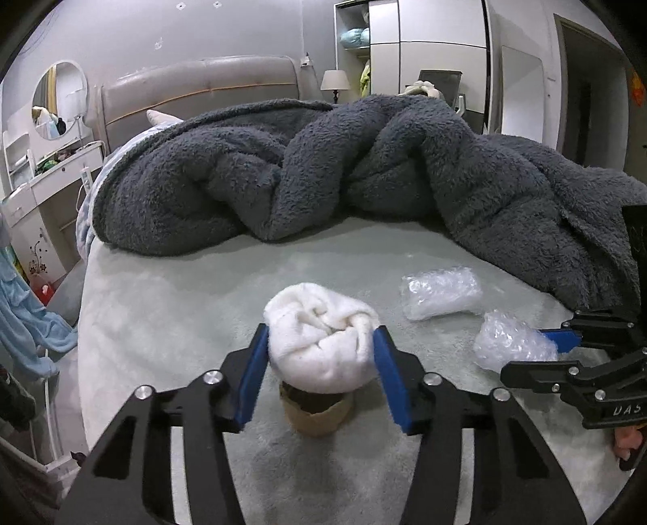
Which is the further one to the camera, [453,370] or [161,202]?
[161,202]

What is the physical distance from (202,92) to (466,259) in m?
1.698

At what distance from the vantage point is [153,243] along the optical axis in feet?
0.819

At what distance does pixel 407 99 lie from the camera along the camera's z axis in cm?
25.1

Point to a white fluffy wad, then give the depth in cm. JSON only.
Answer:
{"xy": [320, 355], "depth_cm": 10.3}

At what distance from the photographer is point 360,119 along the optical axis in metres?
0.248

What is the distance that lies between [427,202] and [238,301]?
0.238m

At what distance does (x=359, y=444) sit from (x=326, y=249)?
20.0cm

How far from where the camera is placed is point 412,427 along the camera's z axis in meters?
0.061

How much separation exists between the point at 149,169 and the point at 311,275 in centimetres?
22.6

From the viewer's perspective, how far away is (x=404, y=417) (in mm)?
65

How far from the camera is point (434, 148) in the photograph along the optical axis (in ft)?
0.693

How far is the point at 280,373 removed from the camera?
104 mm

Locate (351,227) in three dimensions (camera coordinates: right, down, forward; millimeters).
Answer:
(38, -51, 309)

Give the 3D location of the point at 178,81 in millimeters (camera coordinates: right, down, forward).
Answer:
(-886, -1156, 1021)

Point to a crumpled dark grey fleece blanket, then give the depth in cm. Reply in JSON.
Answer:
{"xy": [324, 170], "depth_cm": 25.5}

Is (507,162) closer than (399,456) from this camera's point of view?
No

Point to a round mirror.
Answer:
(59,101)

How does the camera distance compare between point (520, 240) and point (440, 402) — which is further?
point (520, 240)

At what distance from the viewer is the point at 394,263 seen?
0.244m

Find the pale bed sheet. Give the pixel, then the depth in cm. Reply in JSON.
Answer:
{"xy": [182, 307], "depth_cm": 20.1}

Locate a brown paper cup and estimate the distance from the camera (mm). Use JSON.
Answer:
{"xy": [318, 416], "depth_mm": 105}
